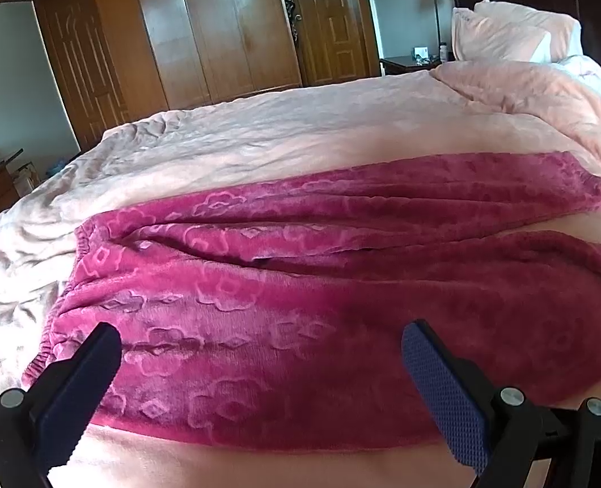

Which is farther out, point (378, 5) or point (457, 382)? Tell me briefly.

Point (378, 5) is more distant.

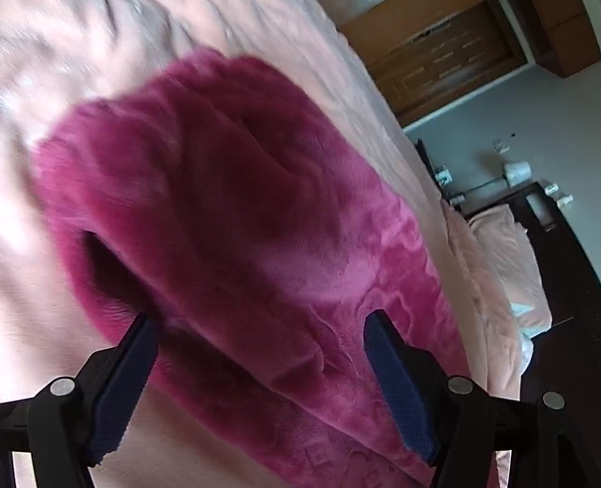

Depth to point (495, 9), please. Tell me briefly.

Close to 2.48 metres.

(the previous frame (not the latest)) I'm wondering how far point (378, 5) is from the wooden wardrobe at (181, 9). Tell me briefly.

Around 1.89 metres.

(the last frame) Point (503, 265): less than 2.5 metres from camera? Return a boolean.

true

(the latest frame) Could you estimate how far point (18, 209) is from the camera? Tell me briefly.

The camera is 0.13 metres from point (18, 209).

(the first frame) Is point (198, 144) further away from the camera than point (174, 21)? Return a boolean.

false

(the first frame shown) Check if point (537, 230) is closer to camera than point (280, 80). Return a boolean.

true

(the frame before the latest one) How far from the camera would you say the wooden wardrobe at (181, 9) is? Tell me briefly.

Close to 2.25 metres.

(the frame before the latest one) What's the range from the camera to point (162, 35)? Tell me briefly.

The depth is 2.36 metres.

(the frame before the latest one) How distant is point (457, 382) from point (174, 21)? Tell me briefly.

Best guess: 3.08 metres.

